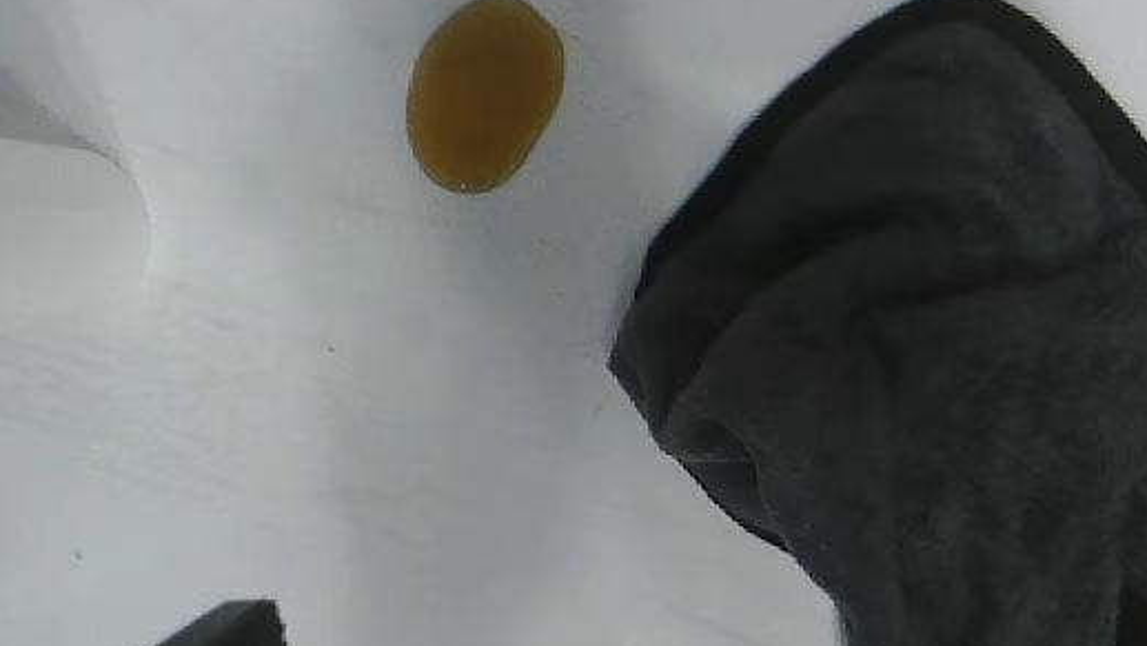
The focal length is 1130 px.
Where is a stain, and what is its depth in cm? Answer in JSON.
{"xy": [486, 83], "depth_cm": 30.8}
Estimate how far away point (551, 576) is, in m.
0.314
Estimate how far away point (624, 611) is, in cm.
30.9
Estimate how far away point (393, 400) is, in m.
0.325
